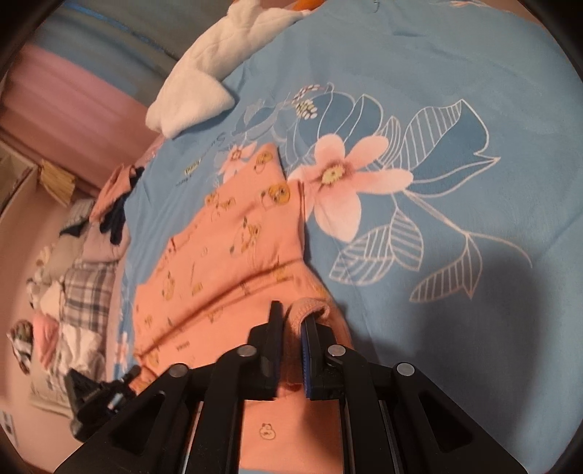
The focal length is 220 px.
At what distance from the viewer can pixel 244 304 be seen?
0.17 metres

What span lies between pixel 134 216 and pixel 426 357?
0.83 m

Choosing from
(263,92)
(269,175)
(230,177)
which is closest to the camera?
(269,175)

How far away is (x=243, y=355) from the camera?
7.3 centimetres

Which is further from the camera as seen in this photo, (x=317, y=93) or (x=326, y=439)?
(x=317, y=93)

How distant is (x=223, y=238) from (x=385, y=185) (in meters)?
0.17

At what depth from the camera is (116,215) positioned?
697mm

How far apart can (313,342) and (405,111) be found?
18.0 centimetres

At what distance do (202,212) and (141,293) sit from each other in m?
0.19

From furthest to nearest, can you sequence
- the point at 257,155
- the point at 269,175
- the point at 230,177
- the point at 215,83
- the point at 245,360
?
the point at 215,83, the point at 230,177, the point at 257,155, the point at 269,175, the point at 245,360

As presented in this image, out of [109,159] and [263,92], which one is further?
[109,159]

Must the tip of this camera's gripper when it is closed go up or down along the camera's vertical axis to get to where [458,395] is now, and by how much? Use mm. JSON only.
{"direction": "down", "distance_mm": 27}

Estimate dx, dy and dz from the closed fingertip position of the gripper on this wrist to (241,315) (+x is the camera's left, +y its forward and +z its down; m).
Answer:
(0.039, 0.038, 0.014)

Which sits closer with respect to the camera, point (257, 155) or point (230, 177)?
point (257, 155)

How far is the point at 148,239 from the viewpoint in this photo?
1.511ft

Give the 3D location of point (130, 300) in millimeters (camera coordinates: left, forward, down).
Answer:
(393, 441, 123)

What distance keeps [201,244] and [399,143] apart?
0.23m

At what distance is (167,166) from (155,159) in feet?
0.31

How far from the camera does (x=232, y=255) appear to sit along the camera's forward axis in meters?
0.20

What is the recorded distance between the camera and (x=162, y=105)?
466 millimetres

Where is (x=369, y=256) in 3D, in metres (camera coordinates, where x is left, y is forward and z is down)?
(-0.044, 0.121, 0.003)

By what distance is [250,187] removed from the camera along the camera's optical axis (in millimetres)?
221

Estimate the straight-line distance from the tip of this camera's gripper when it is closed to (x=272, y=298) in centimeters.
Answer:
2.7

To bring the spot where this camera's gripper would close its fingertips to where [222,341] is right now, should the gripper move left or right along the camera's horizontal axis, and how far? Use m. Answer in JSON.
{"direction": "left", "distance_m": 0.058}

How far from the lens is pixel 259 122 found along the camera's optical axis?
301mm

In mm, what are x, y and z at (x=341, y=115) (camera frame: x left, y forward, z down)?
(-50, 186, -131)

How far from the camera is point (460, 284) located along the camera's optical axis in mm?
82
